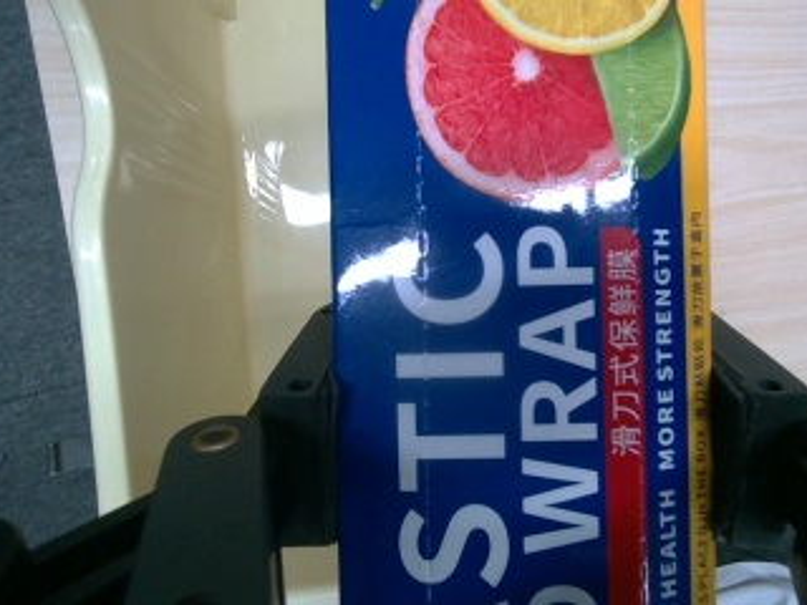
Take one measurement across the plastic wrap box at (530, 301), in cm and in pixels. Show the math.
True size ≈ 5.4 cm
Edge pixels: (334, 306), (707, 298)
Apparent size = √((707 - 334)² + (306 - 298)²) = 373 px
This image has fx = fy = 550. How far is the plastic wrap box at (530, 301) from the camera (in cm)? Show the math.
Depth = focal length · true size / apparent size = 550 · 5.4 / 373 = 8.0 cm
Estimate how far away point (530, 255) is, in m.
0.08
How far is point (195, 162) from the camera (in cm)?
26.7
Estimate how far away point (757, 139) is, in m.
0.37
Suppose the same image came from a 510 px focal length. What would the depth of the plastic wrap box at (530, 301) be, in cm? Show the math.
Depth = focal length · true size / apparent size = 510 · 5.4 / 373 = 7.4 cm
